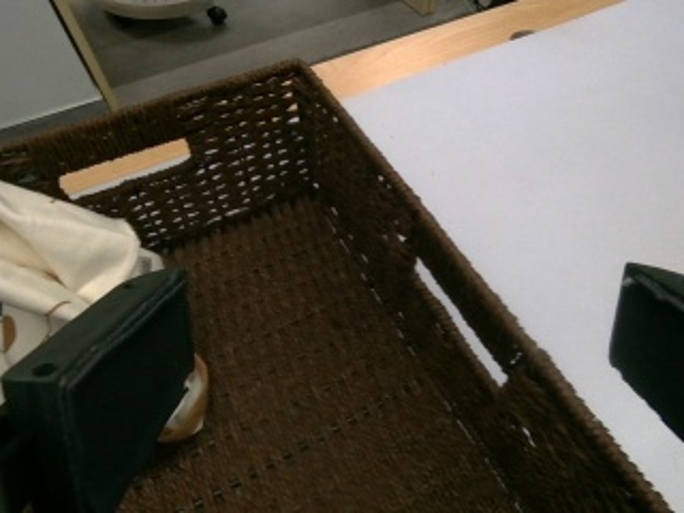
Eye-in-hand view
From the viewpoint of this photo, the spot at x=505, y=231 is 36.7 centimetres away.
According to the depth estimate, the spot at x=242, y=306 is 32.7 centimetres from the camera.
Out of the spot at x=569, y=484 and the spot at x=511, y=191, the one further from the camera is the spot at x=511, y=191.
